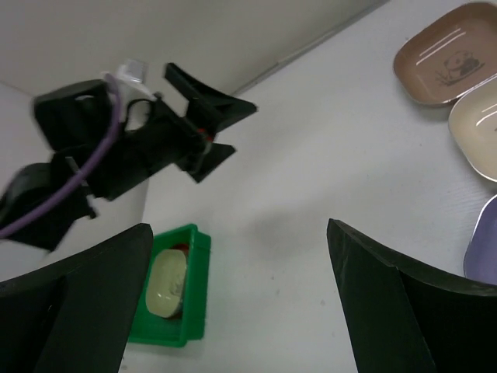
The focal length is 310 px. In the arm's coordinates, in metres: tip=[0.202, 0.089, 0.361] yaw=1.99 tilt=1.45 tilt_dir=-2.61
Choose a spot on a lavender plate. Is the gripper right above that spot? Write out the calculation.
Lavender plate: pixel (480, 258)
Spot straight below the gripper: (441, 308)
Error right in the image ≈ 0.058 m
Error up in the image ≈ 0.044 m
Image right, in the arm's axes = (cos(yaw), sin(yaw)) = (cos(1.99), sin(1.99)) = (-0.407, 0.913)
Image up, in the arm's axes = (-sin(yaw), cos(yaw)) = (-0.913, -0.407)
Move = error right * image right + error up * image up = 0.058 * (-0.407, 0.913) + 0.044 * (-0.913, -0.407) = (-0.064, 0.035) m
New position = tip + move = (0.202, 0.089) + (-0.064, 0.035) = (0.138, 0.124) m
Length of the move = sqrt((-0.064)^2 + 0.035^2) = 0.073 m
Lined up (within 0.02 m)? 0.073 >= 0.02, so no
